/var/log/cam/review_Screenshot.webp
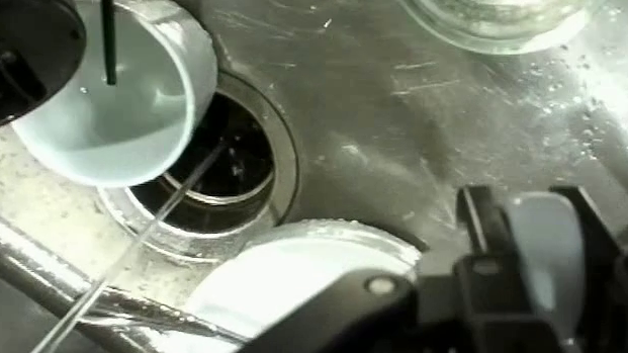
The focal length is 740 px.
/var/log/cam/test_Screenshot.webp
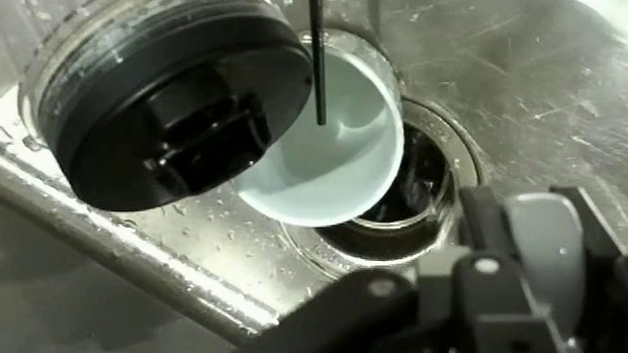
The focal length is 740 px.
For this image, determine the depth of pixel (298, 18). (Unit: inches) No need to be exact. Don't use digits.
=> Fifteen inches
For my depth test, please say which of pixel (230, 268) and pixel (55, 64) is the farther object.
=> Pixel (230, 268)
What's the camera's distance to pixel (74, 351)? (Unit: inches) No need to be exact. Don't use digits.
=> Fifteen inches
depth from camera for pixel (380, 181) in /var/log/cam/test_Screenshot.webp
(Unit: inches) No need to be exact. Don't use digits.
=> Thirteen inches
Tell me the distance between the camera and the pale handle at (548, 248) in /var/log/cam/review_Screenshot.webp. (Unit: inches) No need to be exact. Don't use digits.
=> Five inches
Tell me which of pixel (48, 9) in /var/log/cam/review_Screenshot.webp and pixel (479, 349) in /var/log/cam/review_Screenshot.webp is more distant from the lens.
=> Pixel (48, 9) in /var/log/cam/review_Screenshot.webp
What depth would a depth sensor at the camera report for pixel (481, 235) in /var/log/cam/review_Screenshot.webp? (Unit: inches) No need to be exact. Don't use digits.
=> Six inches
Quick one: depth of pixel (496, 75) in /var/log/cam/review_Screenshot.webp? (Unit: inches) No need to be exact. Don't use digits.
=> Fifteen inches
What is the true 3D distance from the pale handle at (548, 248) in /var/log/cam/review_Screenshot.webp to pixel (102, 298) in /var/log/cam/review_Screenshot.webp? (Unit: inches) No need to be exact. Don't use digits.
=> Twelve inches
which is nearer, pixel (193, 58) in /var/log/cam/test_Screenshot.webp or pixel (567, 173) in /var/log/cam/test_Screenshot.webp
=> Pixel (193, 58) in /var/log/cam/test_Screenshot.webp
